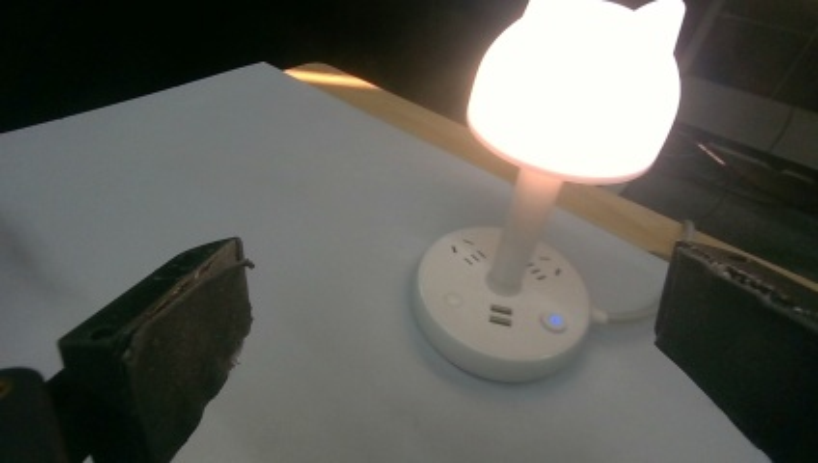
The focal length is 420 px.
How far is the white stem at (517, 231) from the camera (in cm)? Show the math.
Actual size: about 1.9 cm
Endpoints: (504, 227), (537, 238)
Apparent size = sqrt((537 - 504)^2 + (238 - 227)^2) = 35 px
Distance = focal length * actual size / apparent size = 420 * 1.9 / 35 = 22.8 cm
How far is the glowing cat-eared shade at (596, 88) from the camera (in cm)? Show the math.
Actual size: about 8.3 cm
Endpoints: (475, 81), (677, 94)
Apparent size = sqrt((677 - 475)^2 + (94 - 81)^2) = 202 px
Distance = focal length * actual size / apparent size = 420 * 8.3 / 202 = 17.3 cm
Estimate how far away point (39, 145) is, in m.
0.392
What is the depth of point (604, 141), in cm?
16.9
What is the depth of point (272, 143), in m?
0.432
